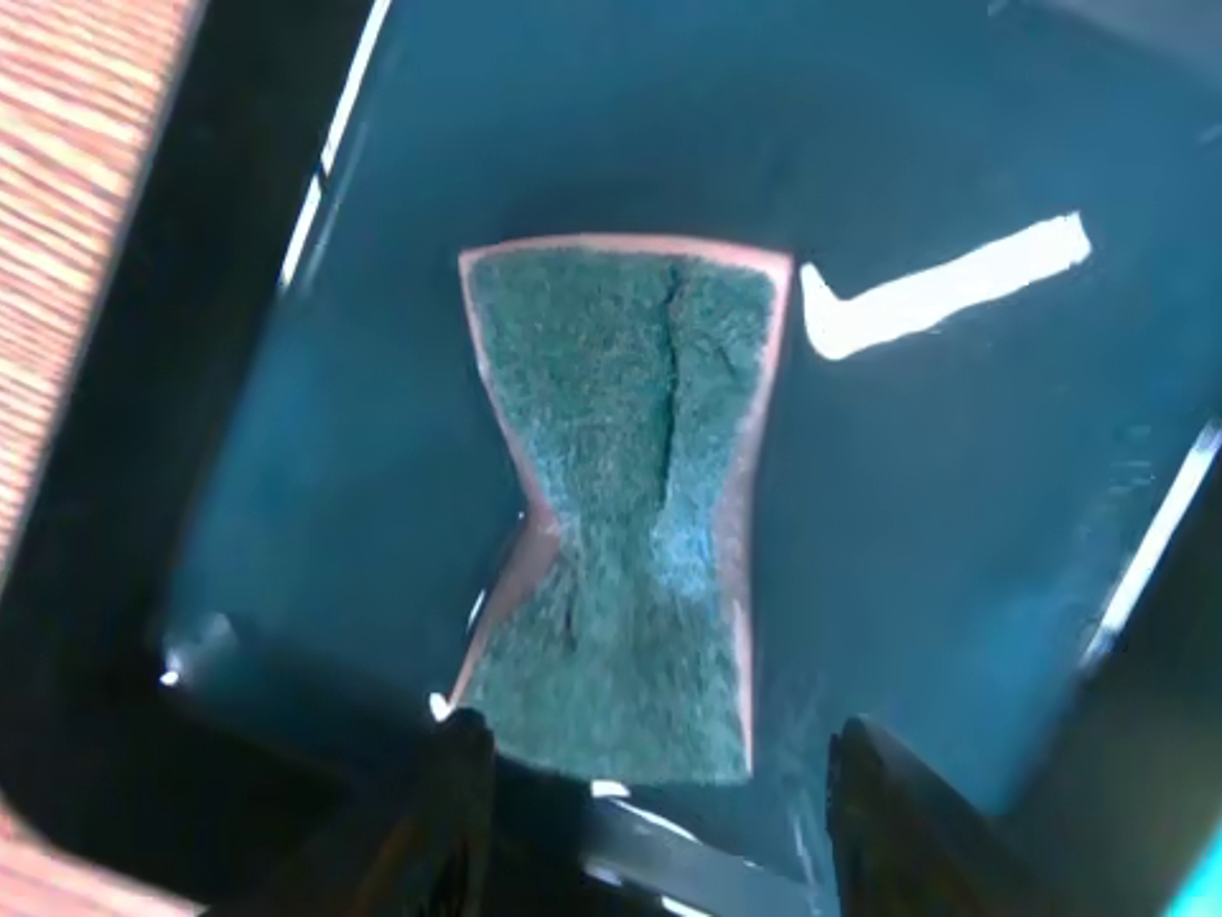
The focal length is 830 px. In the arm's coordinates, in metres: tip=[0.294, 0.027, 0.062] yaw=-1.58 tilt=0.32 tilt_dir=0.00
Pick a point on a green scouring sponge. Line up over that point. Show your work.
Green scouring sponge: at (612, 485)
Going straight down, the gripper lands at: (661, 626)
Offset right in the image: about -0.007 m
Offset up in the image: about 0.024 m
Image right, in the arm's axes = (cos(yaw), sin(yaw)) = (cos(-1.58), sin(-1.58)) = (-0.009, -1.000)
Image up, in the arm's axes = (-sin(yaw), cos(yaw)) = (1.000, -0.009)
Move = offset right * image right + offset up * image up = -0.007 * (-0.009, -1.000) + 0.024 * (1.000, -0.009) = (0.024, 0.007) m
Goal = tip + move = (0.294, 0.027) + (0.024, 0.007) = (0.318, 0.034) m
Length of the move = sqrt(0.024^2 + 0.007^2) = 0.025 m
Lined up before the move (within 0.02 m)? 0.025 >= 0.02, so no
